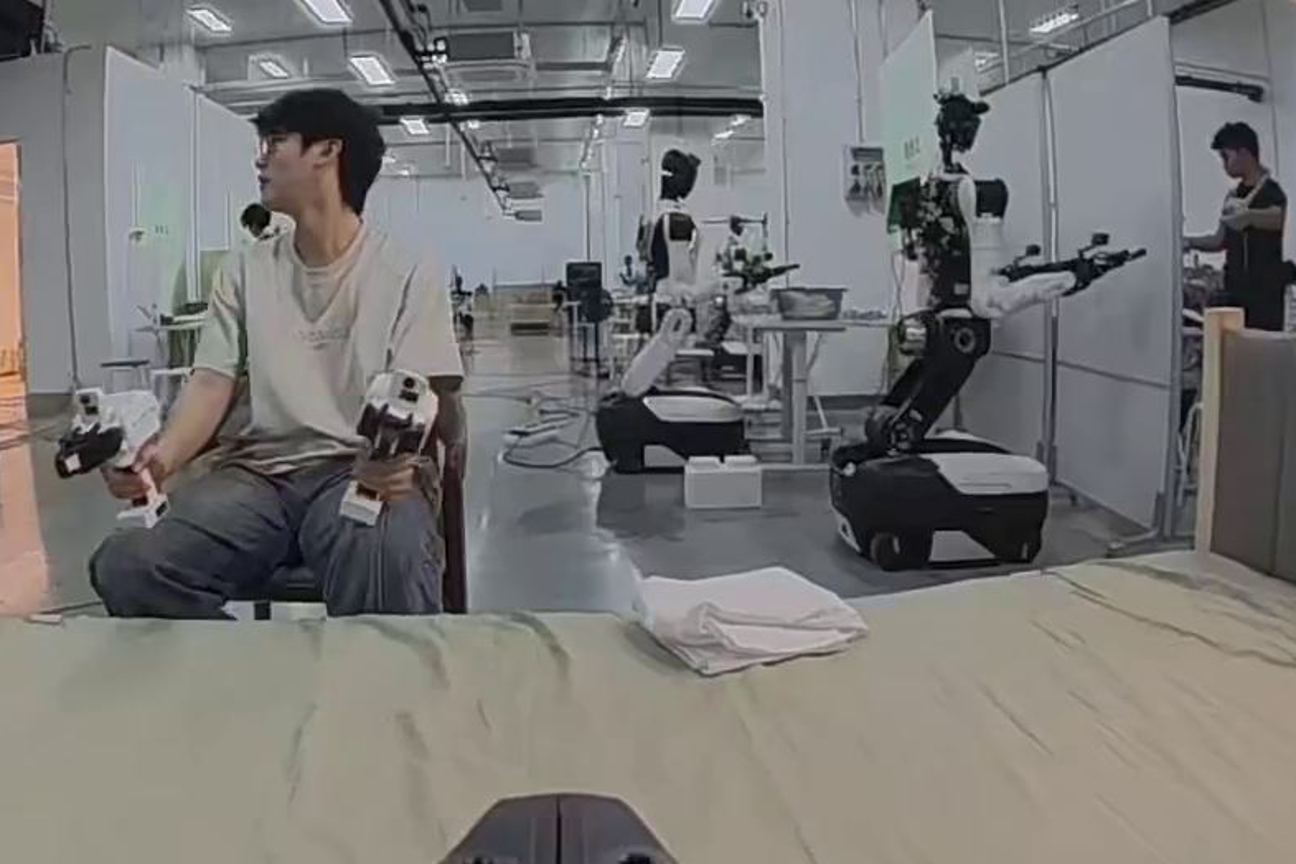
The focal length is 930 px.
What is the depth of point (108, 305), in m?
6.37
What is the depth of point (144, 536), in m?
1.35
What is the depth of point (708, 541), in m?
3.30
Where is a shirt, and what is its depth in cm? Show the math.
Pixel: (292, 330)
Edge pixels: (197, 367), (451, 316)
Size in the image = √((451 - 197)² + (367 - 316)²) = 259 px
True size ≈ 45.3 cm
Depth = focal length · true size / size in the image = 930 · 45.3 / 259 = 162.7 cm
